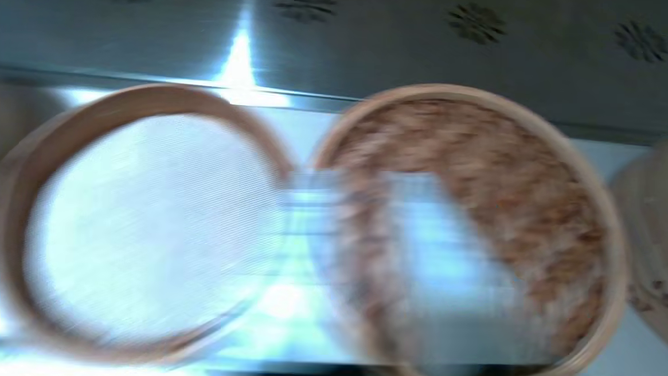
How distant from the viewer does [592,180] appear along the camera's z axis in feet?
1.061

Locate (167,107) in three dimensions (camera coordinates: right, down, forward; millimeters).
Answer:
(-168, -81, 376)

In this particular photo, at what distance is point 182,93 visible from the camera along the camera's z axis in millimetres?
370

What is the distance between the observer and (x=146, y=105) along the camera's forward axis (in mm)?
371

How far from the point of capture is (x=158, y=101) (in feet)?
1.219

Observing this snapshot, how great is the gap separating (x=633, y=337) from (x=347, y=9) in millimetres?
506

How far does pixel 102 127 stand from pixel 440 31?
1.395ft

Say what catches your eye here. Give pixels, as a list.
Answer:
- lid (514, 182)

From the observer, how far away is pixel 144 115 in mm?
376

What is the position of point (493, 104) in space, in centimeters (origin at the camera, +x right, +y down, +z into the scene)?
(14.8, -7.8, 35.1)

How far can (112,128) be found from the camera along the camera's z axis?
37.0 cm

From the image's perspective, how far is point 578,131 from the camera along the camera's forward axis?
1.518 feet

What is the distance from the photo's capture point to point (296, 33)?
49.1 centimetres

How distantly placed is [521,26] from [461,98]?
263 mm

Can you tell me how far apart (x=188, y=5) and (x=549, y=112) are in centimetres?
48.5
